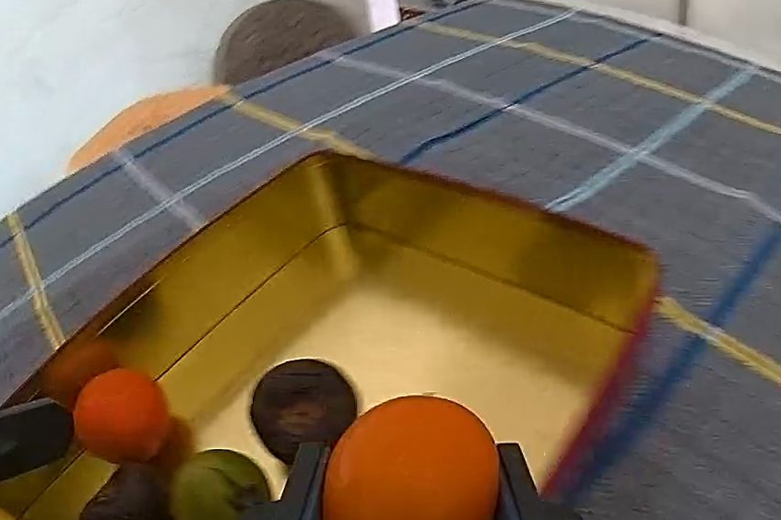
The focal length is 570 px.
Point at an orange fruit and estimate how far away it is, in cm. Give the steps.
Pixel: (413, 472)
Endpoints: (324, 491), (497, 491)
Span in the image = 497 - 324 = 173 px
Real span ≈ 3.2 cm
Distance = focal length × real span / span in the image = 570 × 3.2 / 173 = 10.5 cm
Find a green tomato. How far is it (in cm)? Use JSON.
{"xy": [214, 485], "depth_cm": 16.4}
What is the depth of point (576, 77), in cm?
40.0
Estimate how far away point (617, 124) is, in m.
0.342
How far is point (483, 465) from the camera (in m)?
0.102
